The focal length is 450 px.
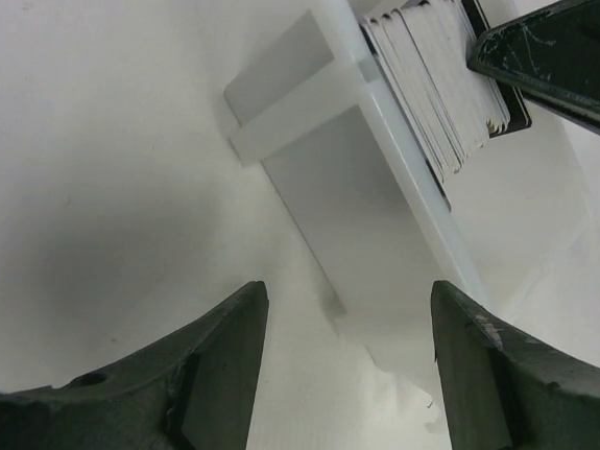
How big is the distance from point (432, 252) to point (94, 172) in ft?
0.376

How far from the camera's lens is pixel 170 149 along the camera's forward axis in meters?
0.176

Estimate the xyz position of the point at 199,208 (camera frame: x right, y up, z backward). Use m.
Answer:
(-0.037, 0.006, -0.178)

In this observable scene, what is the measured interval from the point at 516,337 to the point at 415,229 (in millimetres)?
61

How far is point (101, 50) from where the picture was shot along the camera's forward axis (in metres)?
0.169

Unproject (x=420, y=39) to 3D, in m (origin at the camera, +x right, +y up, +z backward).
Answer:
(0.039, 0.060, -0.143)

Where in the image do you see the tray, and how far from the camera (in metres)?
[354,191], 0.158 metres

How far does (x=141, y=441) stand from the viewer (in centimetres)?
6.3

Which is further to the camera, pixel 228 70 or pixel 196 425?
pixel 228 70

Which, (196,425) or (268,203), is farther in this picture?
(268,203)

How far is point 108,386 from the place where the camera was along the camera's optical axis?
7.1cm

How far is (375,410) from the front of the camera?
205 millimetres

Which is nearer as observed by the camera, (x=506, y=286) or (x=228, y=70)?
(x=228, y=70)

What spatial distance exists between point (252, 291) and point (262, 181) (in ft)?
0.238

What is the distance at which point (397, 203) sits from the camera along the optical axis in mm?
145

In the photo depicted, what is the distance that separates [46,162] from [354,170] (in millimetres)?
98

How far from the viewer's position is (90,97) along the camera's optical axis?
0.164 metres

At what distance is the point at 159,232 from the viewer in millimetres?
168
